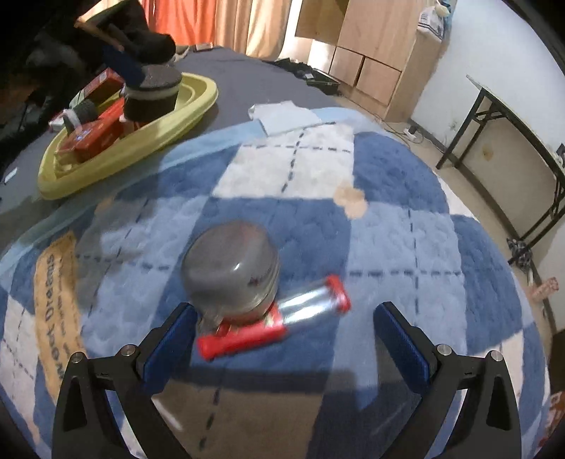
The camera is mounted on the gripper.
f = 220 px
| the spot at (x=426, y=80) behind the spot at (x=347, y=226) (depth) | 950 mm |
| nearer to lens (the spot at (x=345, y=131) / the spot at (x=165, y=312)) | the spot at (x=165, y=312) |
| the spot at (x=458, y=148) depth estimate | 1133 mm |
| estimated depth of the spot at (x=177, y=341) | 82 mm |
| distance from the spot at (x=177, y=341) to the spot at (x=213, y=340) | 18 mm |
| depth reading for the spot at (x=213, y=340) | 94 mm |
